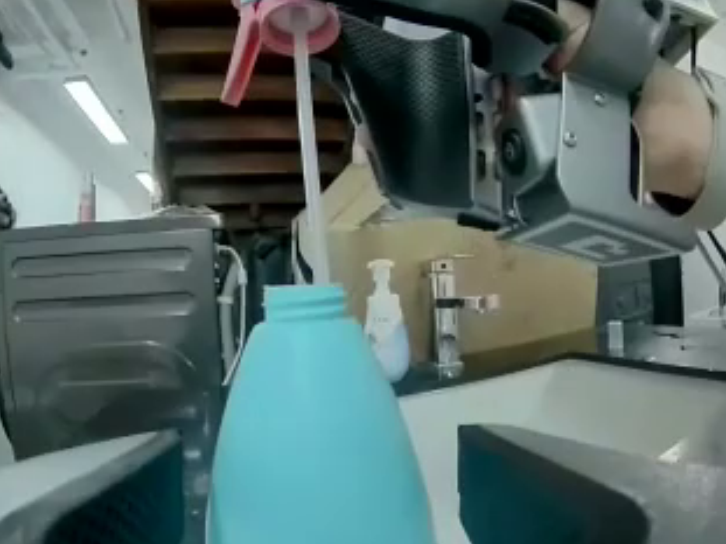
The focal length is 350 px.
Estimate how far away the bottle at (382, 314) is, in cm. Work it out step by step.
Physical size ~ 17.0 cm
Opposite edges: (372, 263), (396, 382)
Size in pixels = sqrt((396 - 372)**2 + (382 - 263)**2) = 121 px
Depth = focal length * physical size / size in pixels = 350 * 17.0 / 121 = 49.2 cm
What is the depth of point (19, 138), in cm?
222.9
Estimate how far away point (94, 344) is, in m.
0.65
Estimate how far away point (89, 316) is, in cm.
65.1
